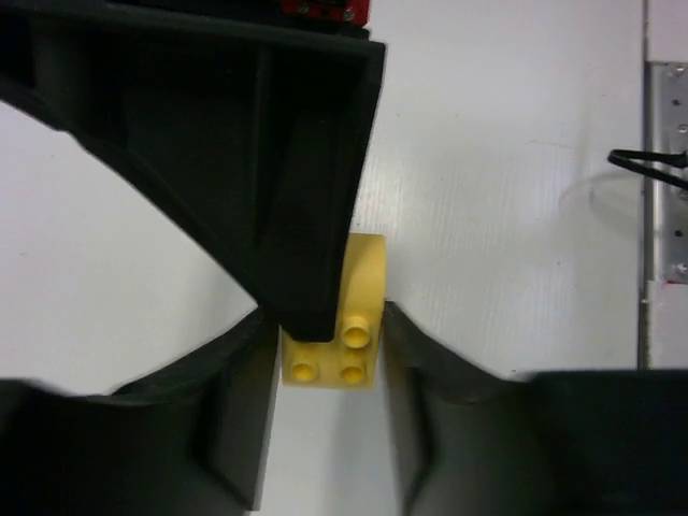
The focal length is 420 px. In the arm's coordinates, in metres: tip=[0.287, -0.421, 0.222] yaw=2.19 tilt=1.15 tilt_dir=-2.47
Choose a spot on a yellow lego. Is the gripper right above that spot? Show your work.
Yellow lego: at (340, 362)
Spot straight below the gripper: (329, 310)
Gap right in the picture ≈ 0.003 m
Gap up in the picture ≈ -0.018 m
Picture right, in the arm's axes = (cos(yaw), sin(yaw)) = (cos(2.19), sin(2.19)) = (-0.580, 0.814)
Picture up, in the arm's axes = (-sin(yaw), cos(yaw)) = (-0.814, -0.580)
Move = gap right · picture right + gap up · picture up = 0.003 · (-0.580, 0.814) + (-0.018) · (-0.814, -0.580) = (0.013, 0.013) m
Goal = tip + move = (0.287, -0.421) + (0.013, 0.013) = (0.300, -0.408) m
Distance to move = √(0.013² + 0.013²) = 0.018 m
Lined up (within 0.02 m)? 0.018 < 0.02, so yes
